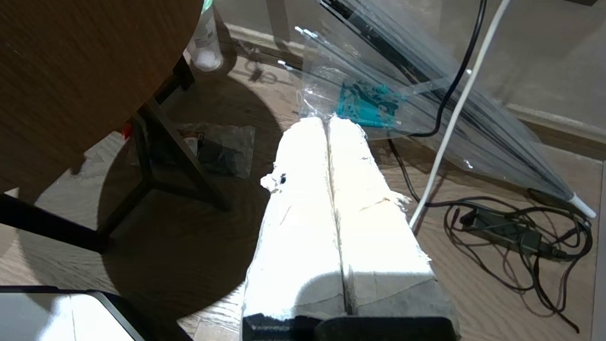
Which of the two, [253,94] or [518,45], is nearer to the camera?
[518,45]

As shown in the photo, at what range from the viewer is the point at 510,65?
601mm

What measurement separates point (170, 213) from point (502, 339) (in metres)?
0.59

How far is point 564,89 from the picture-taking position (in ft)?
1.99

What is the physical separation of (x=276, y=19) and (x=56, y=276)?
0.60 metres

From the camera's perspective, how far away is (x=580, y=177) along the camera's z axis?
0.71 metres

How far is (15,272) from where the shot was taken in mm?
684

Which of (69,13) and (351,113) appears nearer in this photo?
(69,13)

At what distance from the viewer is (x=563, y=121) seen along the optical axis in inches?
26.74

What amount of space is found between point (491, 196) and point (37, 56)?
70.1 cm

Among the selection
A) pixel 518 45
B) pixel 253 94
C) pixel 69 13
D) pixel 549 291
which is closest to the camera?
pixel 69 13

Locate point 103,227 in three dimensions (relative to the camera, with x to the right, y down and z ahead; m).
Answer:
(-0.336, 0.096, 0.654)

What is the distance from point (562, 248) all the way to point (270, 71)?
61.6 centimetres

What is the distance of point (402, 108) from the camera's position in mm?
572

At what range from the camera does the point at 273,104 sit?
0.78 m

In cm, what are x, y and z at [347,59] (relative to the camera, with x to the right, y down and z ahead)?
(6.6, -16.3, 57.5)

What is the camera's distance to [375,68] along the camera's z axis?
22.36 inches
